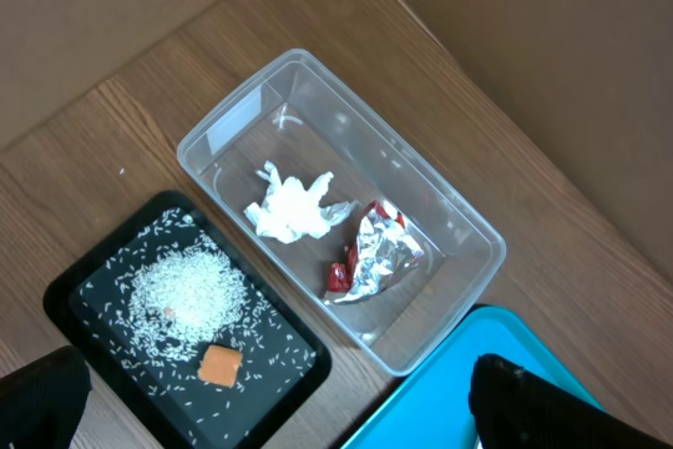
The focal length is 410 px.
<question>How far in the gripper's pointing direction does the black tray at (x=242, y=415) lie beyond the fingertips in millimeters?</question>
<answer>237 millimetres.</answer>
<question>gripper to the black tray: go left or go right?</question>
<answer>Left.</answer>
